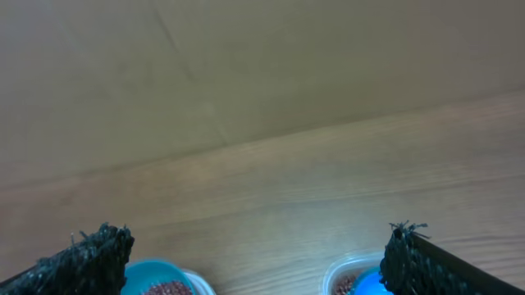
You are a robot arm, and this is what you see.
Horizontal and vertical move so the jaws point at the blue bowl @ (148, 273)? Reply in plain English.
For a straight-on approach to the blue bowl @ (148, 273), shift the end effector 161 millimeters left and 252 millimeters down.
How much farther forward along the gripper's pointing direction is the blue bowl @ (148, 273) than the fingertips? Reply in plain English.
Moving straight along its axis, the tool tip reaches the level of the blue bowl @ (148, 273) after 196 millimeters.
